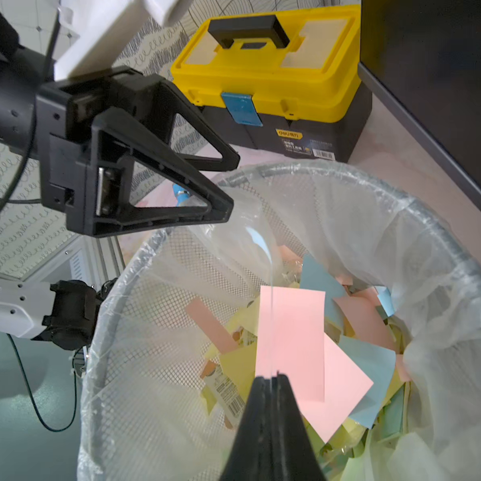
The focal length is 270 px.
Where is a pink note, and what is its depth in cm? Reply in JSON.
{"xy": [197, 311], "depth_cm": 25.3}
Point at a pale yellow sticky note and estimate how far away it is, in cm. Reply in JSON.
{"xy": [237, 361], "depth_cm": 24.2}
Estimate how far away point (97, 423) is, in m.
0.16
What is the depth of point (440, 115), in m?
0.22
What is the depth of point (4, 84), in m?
0.15
